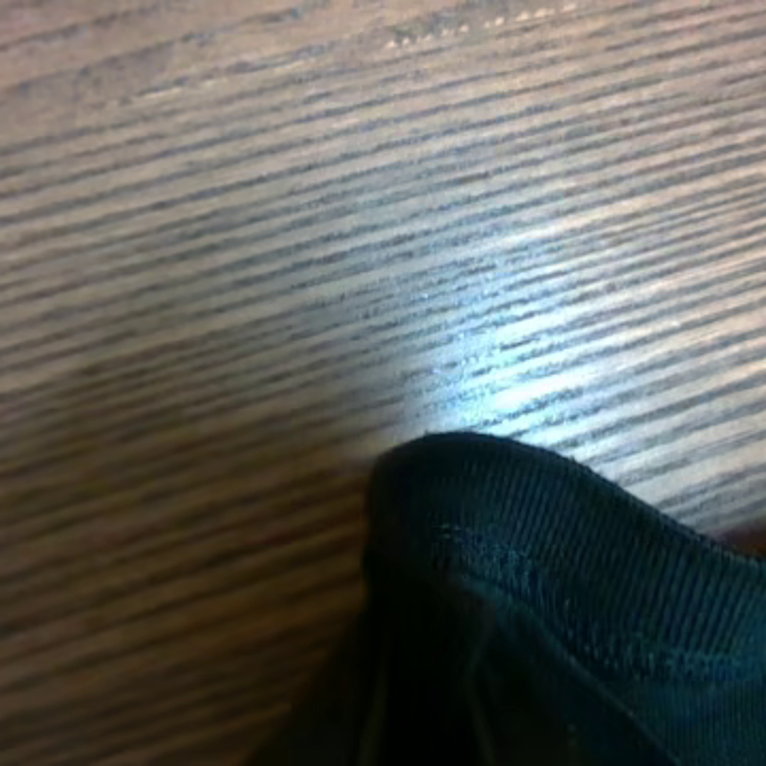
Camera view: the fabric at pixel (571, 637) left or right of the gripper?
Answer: right
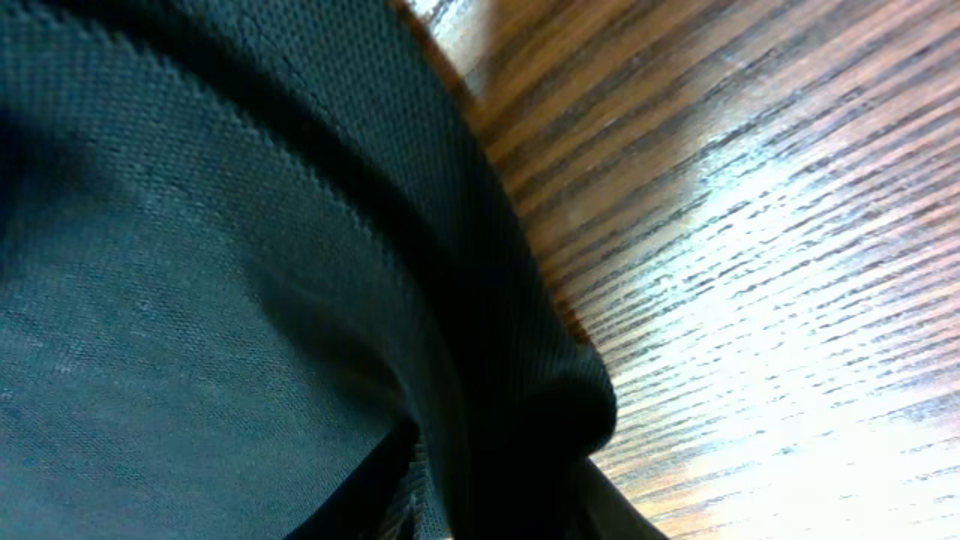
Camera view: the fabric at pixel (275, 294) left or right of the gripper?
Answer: left
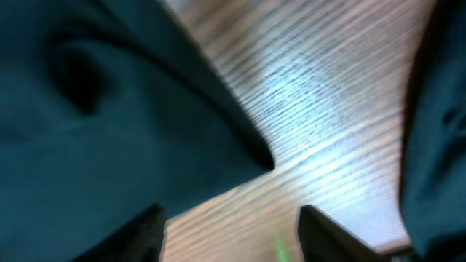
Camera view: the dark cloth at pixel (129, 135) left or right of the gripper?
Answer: left
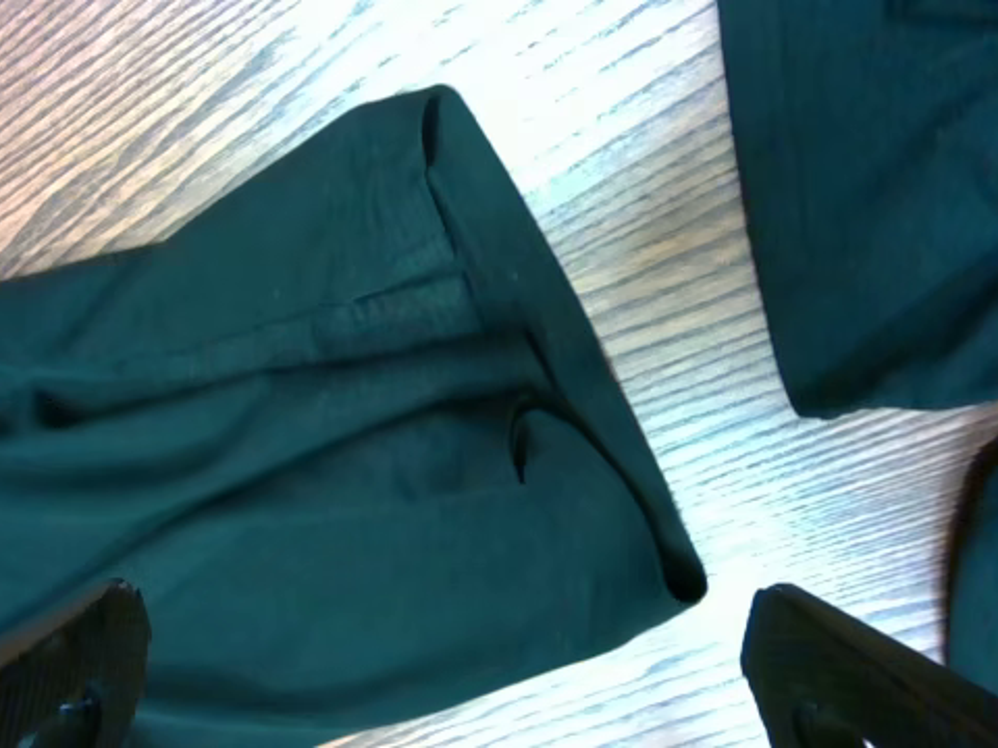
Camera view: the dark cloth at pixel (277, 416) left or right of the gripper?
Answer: left
